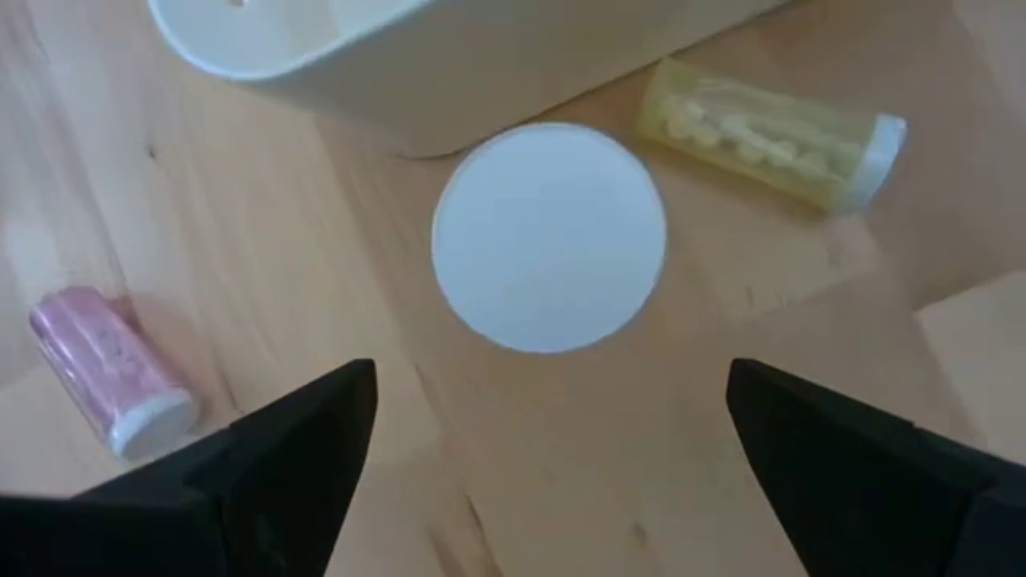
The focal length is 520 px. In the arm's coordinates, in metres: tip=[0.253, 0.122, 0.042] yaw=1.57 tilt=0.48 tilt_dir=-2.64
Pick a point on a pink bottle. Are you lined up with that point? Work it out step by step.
Pink bottle: at (111, 369)
Going straight down, the gripper lands at: (587, 358)
Error right in the image ≈ -0.157 m
Error up in the image ≈ -0.006 m
Image right, in the arm's axes = (cos(yaw), sin(yaw)) = (cos(1.57), sin(1.57)) = (0.001, 1.000)
Image up, in the arm's axes = (-sin(yaw), cos(yaw)) = (-1.000, 0.001)
Move = error right × image right + error up × image up = -0.157 × (0.001, 1.000) + (-0.006) × (-1.000, 0.001) = (0.006, -0.157) m
Goal = tip + move = (0.253, 0.122) + (0.006, -0.157) = (0.259, -0.035) m
Distance to move = √(0.006² + (-0.157)²) = 0.157 m
Lined up (within 0.02 m)? 0.157 ≥ 0.02, so no
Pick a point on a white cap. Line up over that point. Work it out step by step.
White cap: at (549, 234)
Going straight down, the gripper lands at: (587, 358)
Error right in the image ≈ -0.001 m
Error up in the image ≈ 0.028 m
Image right, in the arm's axes = (cos(yaw), sin(yaw)) = (cos(1.57), sin(1.57)) = (0.001, 1.000)
Image up, in the arm's axes = (-sin(yaw), cos(yaw)) = (-1.000, 0.001)
Move = error right × image right + error up × image up = -0.001 × (0.001, 1.000) + 0.028 × (-1.000, 0.001) = (-0.028, -0.001) m
Goal = tip + move = (0.253, 0.122) + (-0.028, -0.001) = (0.225, 0.121) m
Distance to move = √((-0.028)² + (-0.001)²) = 0.028 m
Lined up before moving (within 0.02 m)? 0.028 ≥ 0.02, so no
